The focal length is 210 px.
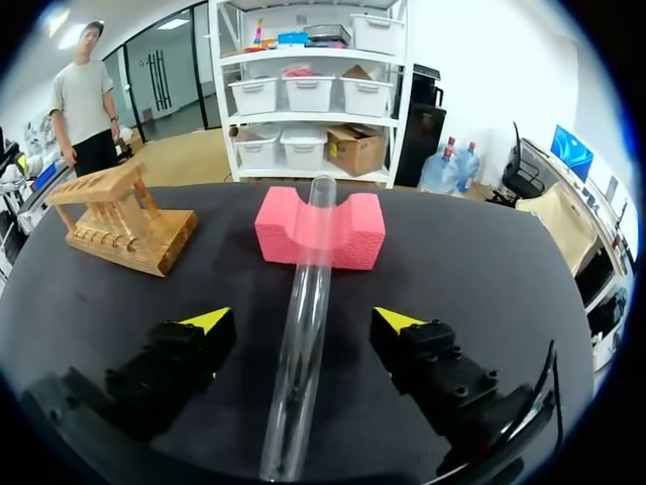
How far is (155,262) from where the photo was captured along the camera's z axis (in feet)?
0.443

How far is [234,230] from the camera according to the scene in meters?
0.181

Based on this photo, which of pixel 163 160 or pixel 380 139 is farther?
pixel 163 160

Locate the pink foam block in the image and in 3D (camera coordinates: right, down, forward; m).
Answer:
[353,237], at (0.028, 0.002, 0.131)

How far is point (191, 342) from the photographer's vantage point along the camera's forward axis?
6.4cm

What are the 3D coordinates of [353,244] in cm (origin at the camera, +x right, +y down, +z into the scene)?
(2.8, 0.6, 13.4)

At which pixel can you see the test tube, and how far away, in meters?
[315, 254], 0.131 meters

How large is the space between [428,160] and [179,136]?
139.94 inches

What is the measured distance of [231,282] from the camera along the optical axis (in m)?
0.143

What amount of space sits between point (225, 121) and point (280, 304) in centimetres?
140.3

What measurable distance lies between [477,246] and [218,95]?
4.750 ft

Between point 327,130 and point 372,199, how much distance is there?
139.9 centimetres

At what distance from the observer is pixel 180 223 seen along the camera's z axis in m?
0.165

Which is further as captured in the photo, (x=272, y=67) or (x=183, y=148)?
(x=183, y=148)

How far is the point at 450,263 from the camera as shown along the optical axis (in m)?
0.154

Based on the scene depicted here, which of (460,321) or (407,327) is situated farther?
(460,321)

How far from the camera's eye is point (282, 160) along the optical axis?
4.807ft

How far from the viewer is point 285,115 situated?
3.731ft

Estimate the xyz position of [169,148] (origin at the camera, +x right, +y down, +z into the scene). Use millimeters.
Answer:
(-2083, -1297, 2480)
